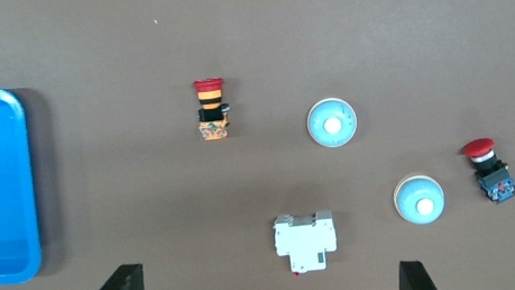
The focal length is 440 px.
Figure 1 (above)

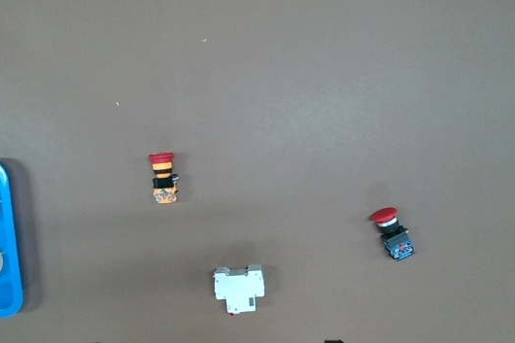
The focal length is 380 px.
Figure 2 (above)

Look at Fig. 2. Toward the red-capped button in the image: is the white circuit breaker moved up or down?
Up
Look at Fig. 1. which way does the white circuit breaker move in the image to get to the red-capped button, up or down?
Up
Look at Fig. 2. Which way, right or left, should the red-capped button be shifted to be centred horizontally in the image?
Left
